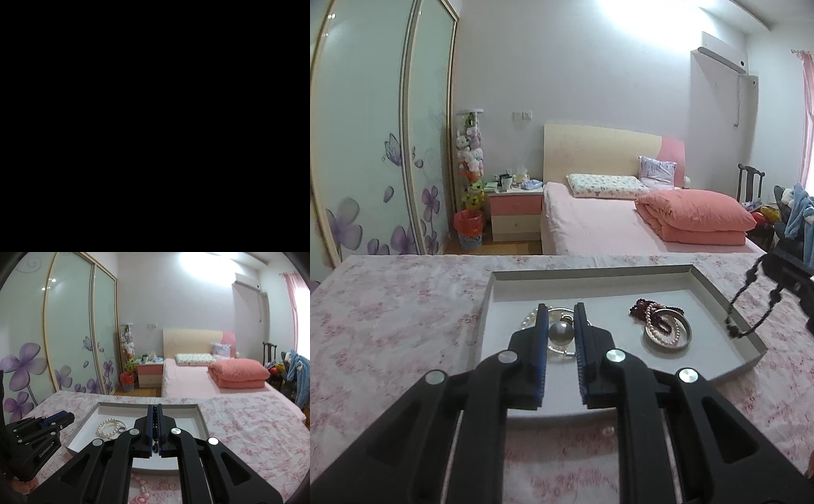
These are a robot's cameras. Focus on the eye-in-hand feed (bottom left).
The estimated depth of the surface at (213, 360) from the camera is 172.6 centimeters.
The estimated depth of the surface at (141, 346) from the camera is 226.4 centimeters.
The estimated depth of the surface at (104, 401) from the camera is 43.8 centimeters.
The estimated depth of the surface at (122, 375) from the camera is 212.3 centimeters.
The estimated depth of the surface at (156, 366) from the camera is 200.9 centimeters.
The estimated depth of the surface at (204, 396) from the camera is 101.4 centimeters.
